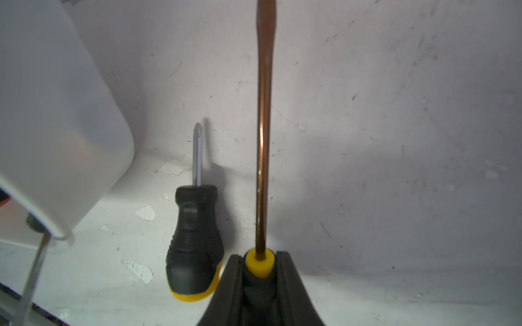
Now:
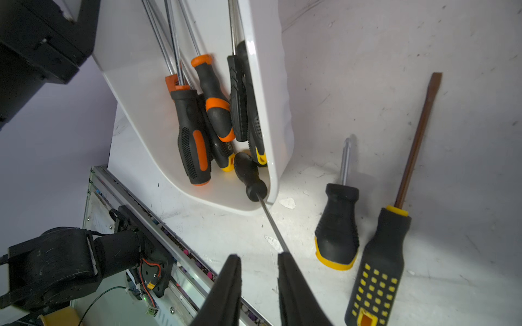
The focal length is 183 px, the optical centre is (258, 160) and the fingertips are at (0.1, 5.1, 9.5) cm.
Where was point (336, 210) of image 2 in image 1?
[187, 224]
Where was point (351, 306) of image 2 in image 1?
out of view
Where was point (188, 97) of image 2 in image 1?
out of view
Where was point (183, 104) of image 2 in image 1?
out of view
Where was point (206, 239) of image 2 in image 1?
[45, 280]
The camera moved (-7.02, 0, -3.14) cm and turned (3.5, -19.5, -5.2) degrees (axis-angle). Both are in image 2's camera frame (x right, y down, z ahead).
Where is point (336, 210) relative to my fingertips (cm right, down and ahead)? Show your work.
Same point in image 1: (187, 224)
Lens distortion: small
Corrected for the turn = (187, 224) rotated by (-3.5, 19.5, 5.2) degrees = (246, 228)
Shift in x = 246 − 336 = -90 px
Pixels from centre = 246 − 258 = -12 px
Depth = (focal length × move right − pixels from centre × move ahead) ÷ shift = (183 × (-7.02) − (-12) × (-3.14)) ÷ (-90) = (-1284.66 − 37.68) ÷ (-90) = -1322.34 ÷ (-90) = 14.7 cm
Right of the camera ≈ 6.3 cm
Down from the camera ≈ 3.8 cm
Offset = (right, down, depth) − fingertips = (6.3, 3.8, 14.7) − (0.1, 5.1, 9.5) = (6.2, -1.3, 5.2) cm
Would closing now pinch that exact spot? no
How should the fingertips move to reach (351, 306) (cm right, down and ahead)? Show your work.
Same point in image 1: out of view, so can't triangulate
Estimated depth ≈ 13.5 cm
Right of the camera ≈ 6.9 cm
Down from the camera ≈ 10.0 cm
Offset = (right, down, depth) − fingertips = (6.9, 10.0, 13.5) − (0.1, 5.1, 9.5) = (6.8, 4.9, 4.0) cm
Would closing now pinch that exact spot? no
